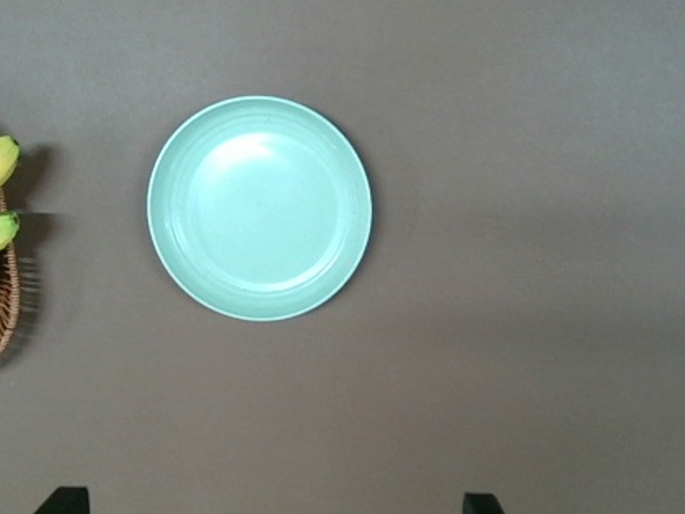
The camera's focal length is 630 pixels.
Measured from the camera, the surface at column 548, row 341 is 60.5 cm away.
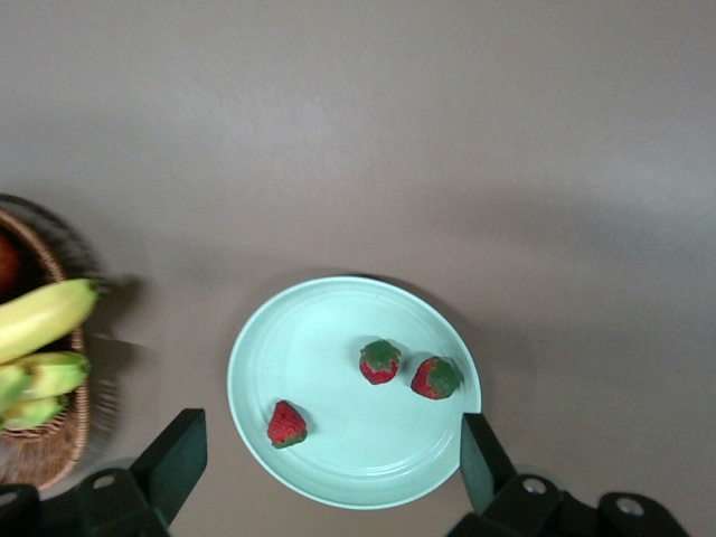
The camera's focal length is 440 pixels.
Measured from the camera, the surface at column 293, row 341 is 35.4 cm away.
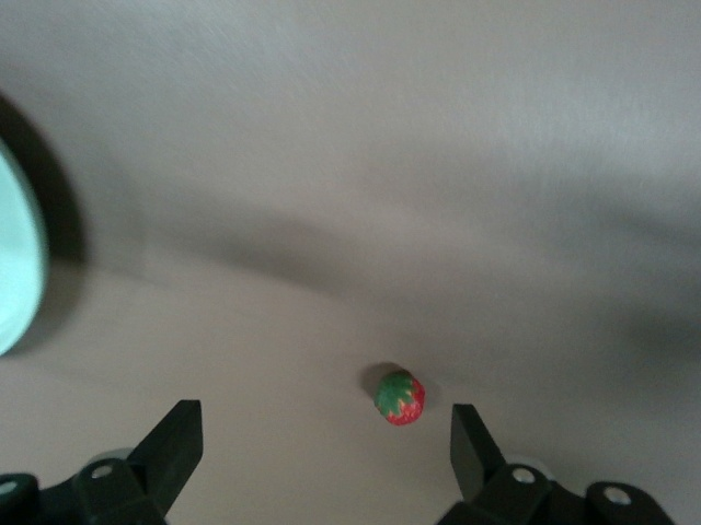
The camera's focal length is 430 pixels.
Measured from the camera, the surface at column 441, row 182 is 23.4 cm away.
